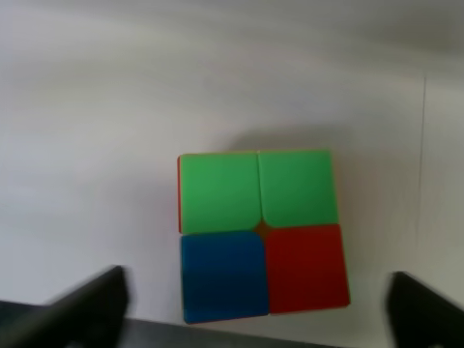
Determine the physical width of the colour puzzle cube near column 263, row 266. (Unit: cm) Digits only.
5.2
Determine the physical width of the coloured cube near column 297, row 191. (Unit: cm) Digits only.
2.6
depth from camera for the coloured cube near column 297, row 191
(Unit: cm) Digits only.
10.8
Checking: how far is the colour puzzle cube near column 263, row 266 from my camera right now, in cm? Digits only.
10.0
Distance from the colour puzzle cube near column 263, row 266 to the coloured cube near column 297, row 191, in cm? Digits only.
2.7
